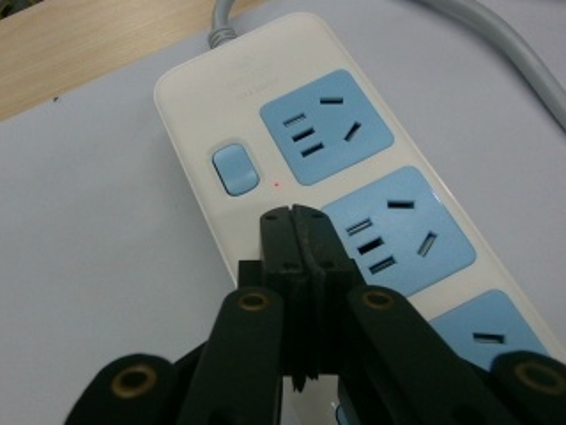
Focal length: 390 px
Query: How far off is point (338, 147) from the tiny red light located at (276, 185)? Reply in plain English.
Result: From the tiny red light located at (276, 185) to point (338, 147) it is 0.023 meters.
Query: Could you tell me how far apart the power strip located at (344, 204) and point (275, 252) really are? Reply in plain English.
Result: The Euclidean distance from the power strip located at (344, 204) to point (275, 252) measures 0.042 meters.
Query: please estimate depth for the power strip located at (344, 204)
Reply in plain English.
Result: The photo places the power strip located at (344, 204) at a depth of 0.118 meters.
Query: How far into the scene is point (18, 381), counting from the camera? Reply in plain English.
Result: From where the picture was taken, point (18, 381) is about 0.134 meters away.
Query: As seen in the photo, which lies farther from the camera: point (338, 147) or point (275, 252)? Reply in plain English.
Result: Ranking point (338, 147) and point (275, 252) by depth, the farther comes out as point (338, 147).
Query: How far does the camera sit from the tiny red light located at (276, 185)? Reply in plain English.
Result: Along the camera's viewing axis, the tiny red light located at (276, 185) is 0.122 meters out.
Query: Any idea how far point (18, 381) is from point (69, 177)? Reply in plain English.
Result: Taking depth into account, point (18, 381) and point (69, 177) are 0.082 meters apart.
